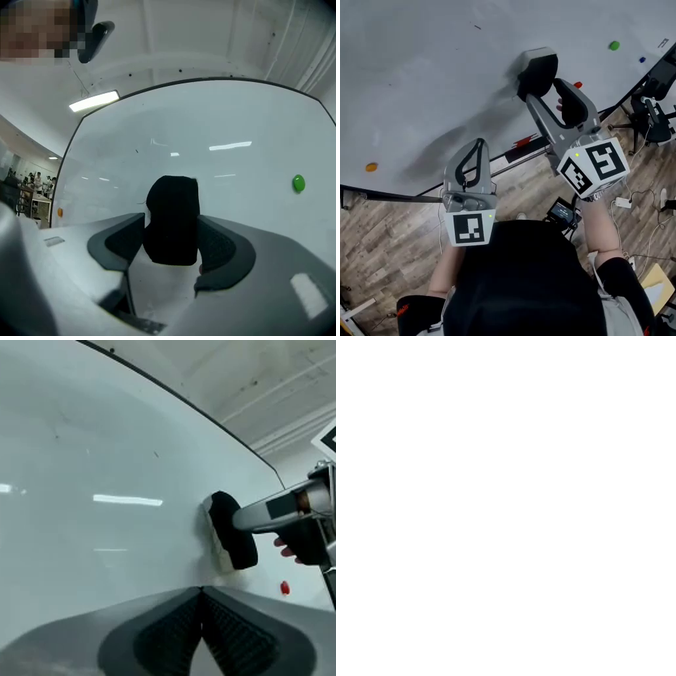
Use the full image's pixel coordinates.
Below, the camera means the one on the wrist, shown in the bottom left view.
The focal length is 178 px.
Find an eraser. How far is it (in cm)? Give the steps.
Location: (226, 532)
Endpoints: (216, 491), (242, 569)
Size in pixels = sqrt((242 - 216)^2 + (569 - 491)^2) = 82 px
Real size ≈ 10.8 cm
Depth = focal length * real size / size in pixels = 178 * 10.8 / 82 = 23.4 cm
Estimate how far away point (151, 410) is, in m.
0.31
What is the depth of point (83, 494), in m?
0.15
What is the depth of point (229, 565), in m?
0.23
